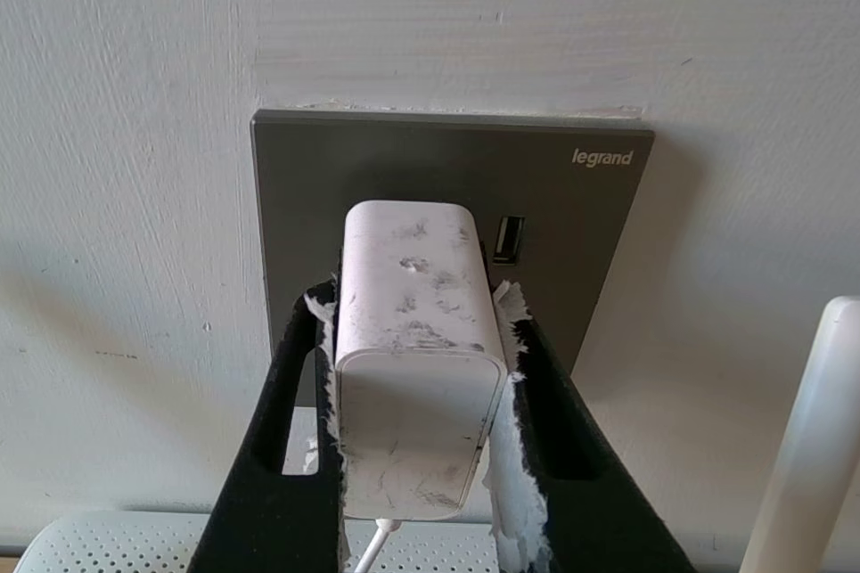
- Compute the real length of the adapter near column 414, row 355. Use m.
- 0.069 meters
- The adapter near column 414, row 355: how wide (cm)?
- 2.9 centimeters
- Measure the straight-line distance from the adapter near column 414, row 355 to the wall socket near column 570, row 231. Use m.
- 0.074 meters
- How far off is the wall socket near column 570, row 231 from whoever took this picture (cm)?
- 14.8 centimeters
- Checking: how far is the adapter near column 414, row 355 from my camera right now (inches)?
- 3.8 inches
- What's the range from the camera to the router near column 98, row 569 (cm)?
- 21.4 centimeters
